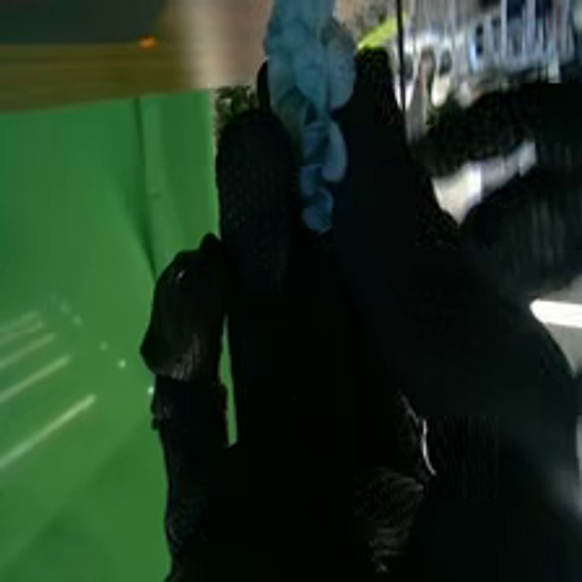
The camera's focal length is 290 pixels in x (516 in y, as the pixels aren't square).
Looking through the camera, point (146, 164) is about 1198 mm away.
The image puts point (87, 417) at a depth of 1042 mm.
Point (131, 458) lies at a distance from point (87, 417) of about 189 mm.
Between point (89, 375) and point (115, 107), the distance is 571 mm.
From the lens, point (63, 227) is about 977 mm away.
The camera sees point (92, 398) at a depth of 1052 mm.
Judging by eye, point (89, 375) is 1045 mm from the camera.
